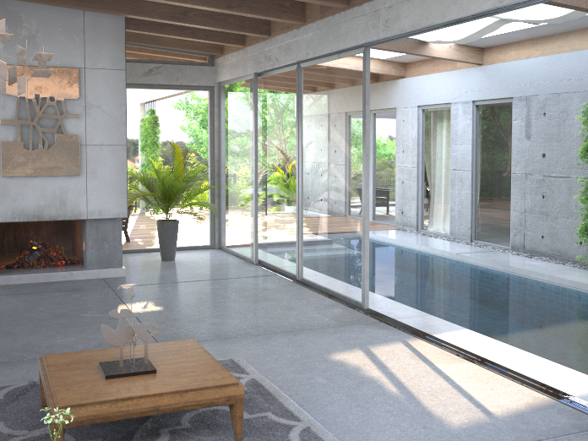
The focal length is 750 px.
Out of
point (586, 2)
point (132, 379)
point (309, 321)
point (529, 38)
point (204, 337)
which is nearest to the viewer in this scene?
point (132, 379)

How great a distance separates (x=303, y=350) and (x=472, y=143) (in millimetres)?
7631

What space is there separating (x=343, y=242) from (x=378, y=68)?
7.40 m

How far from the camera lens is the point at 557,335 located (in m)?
6.97

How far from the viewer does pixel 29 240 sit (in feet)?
37.5

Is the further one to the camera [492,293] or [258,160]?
[258,160]

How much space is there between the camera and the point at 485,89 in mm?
12468

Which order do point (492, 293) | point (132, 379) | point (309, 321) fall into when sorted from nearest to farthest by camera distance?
point (132, 379) → point (309, 321) → point (492, 293)

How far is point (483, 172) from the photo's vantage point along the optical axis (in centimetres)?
1274

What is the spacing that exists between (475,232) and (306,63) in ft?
17.9

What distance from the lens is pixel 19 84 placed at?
411 centimetres

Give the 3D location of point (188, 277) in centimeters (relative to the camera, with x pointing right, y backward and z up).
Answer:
(-136, -984, -74)

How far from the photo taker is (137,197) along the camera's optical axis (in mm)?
10912

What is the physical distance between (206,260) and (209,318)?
379 cm

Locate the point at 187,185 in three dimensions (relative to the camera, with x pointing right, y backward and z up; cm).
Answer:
(-149, -1054, 49)

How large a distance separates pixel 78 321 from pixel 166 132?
5238 mm

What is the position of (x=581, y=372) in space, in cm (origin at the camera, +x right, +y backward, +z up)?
(218, -564, -116)

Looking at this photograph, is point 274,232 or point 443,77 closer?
point 274,232

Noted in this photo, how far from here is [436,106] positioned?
13956mm

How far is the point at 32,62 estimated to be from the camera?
927 centimetres

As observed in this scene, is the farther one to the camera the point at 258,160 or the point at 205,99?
the point at 205,99

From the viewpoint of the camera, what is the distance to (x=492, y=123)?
1246 centimetres

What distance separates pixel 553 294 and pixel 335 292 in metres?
2.67
